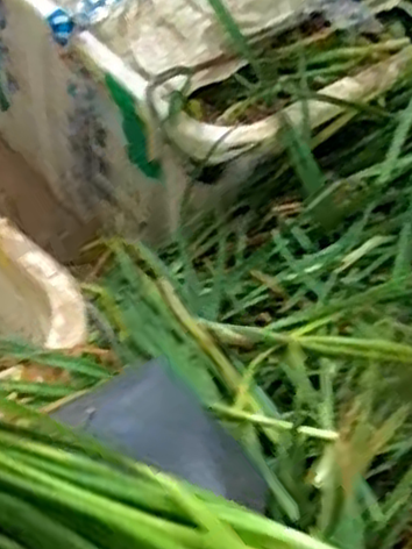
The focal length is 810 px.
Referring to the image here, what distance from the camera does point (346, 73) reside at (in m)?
0.803

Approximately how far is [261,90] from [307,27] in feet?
0.263

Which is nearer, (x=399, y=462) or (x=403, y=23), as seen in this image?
(x=399, y=462)

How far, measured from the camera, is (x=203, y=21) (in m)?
0.787

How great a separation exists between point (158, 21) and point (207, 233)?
8.25 inches

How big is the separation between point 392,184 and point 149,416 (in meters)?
0.387

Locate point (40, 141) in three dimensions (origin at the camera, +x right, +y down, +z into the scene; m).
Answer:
(-0.215, -0.172, 1.051)

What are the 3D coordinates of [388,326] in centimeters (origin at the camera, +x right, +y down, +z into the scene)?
(14.4, 4.2, 66.4)

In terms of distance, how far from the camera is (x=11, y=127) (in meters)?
1.101

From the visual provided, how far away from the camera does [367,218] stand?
70.6 centimetres

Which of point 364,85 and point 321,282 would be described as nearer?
point 321,282

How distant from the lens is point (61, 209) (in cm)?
104.3

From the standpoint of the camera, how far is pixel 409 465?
0.589 metres

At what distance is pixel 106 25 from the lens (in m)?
0.822

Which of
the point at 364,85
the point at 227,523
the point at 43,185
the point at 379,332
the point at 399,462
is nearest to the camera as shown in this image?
the point at 227,523

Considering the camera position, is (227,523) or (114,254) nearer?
(227,523)

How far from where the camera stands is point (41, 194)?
106.4cm

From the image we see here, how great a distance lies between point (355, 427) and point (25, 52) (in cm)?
60.4

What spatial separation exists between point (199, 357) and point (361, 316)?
0.134m

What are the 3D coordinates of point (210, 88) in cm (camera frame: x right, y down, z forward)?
(0.3, -17.2, 77.4)

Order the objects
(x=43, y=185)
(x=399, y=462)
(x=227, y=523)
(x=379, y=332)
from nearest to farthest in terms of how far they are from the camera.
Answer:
(x=227, y=523) → (x=399, y=462) → (x=379, y=332) → (x=43, y=185)

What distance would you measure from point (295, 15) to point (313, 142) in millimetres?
125

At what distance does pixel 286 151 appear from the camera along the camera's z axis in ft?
2.560
